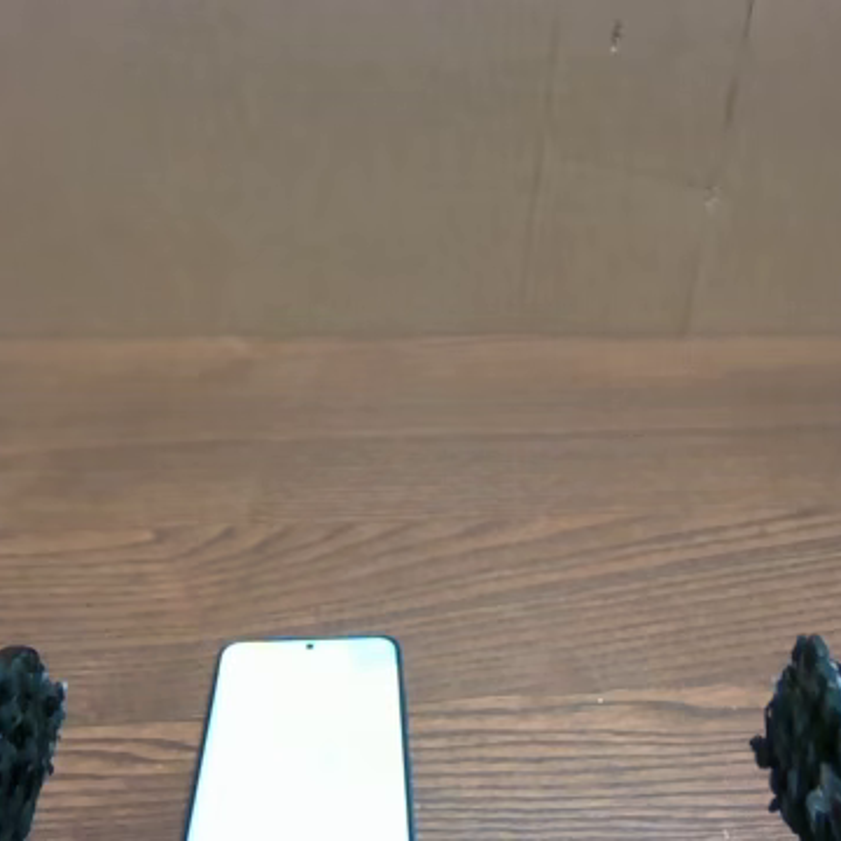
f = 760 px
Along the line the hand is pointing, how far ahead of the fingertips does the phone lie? 11.0 centimetres
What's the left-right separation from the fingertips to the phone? left 4.3 centimetres
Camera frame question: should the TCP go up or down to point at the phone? down
